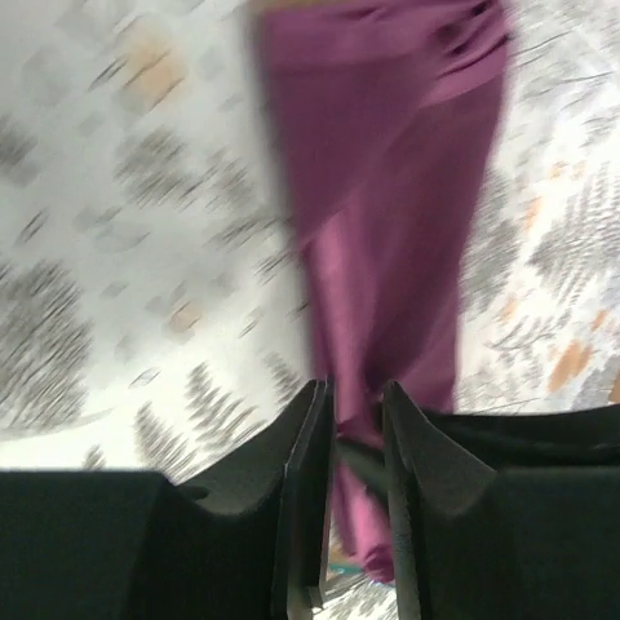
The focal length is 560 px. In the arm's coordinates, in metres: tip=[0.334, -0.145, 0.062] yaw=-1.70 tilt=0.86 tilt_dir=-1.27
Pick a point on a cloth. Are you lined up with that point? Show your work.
Cloth: at (385, 70)
Spot straight below the gripper: (244, 318)
Offset right in the image ≈ 0.041 m
Offset up in the image ≈ 0.072 m
Image right, in the arm's axes = (cos(yaw), sin(yaw)) = (cos(-1.70), sin(-1.70)) = (-0.129, -0.992)
Image up, in the arm's axes = (-sin(yaw), cos(yaw)) = (0.992, -0.129)
Move = offset right × image right + offset up × image up = 0.041 × (-0.129, -0.992) + 0.072 × (0.992, -0.129) = (0.066, -0.050) m
New position = tip + move = (0.334, -0.145) + (0.066, -0.050) = (0.400, -0.195) m
Distance to move = √(0.066² + (-0.050)²) = 0.083 m
Lined up (within 0.02 m)? 0.083 ≥ 0.02, so no
